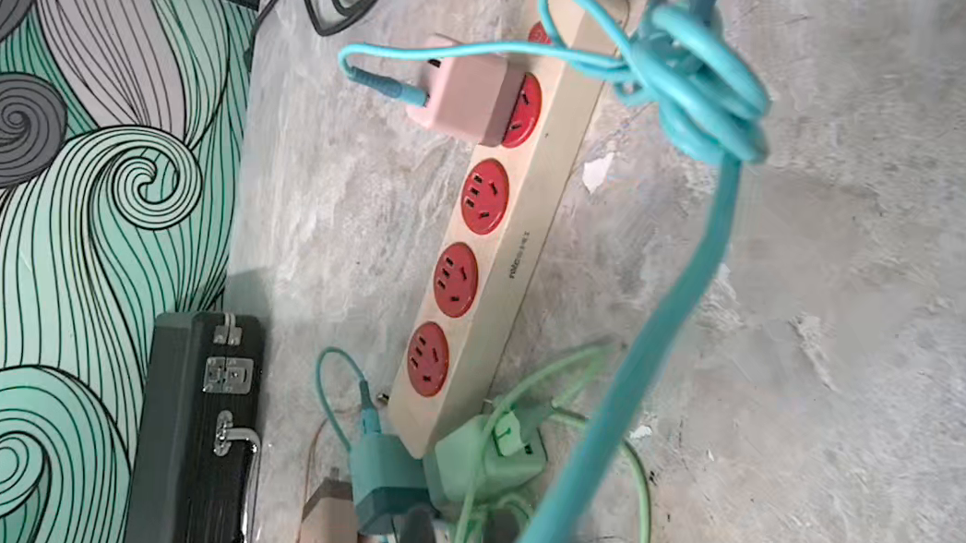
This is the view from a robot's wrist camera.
In reality, the pink adapter located at (471, 84) is 4.7 cm wide.
Measured from the camera, the pink adapter located at (471, 84) is 29.1 cm away.
The estimated distance from the pink adapter located at (471, 84) to the power strip located at (514, 184) is 5.2 cm.
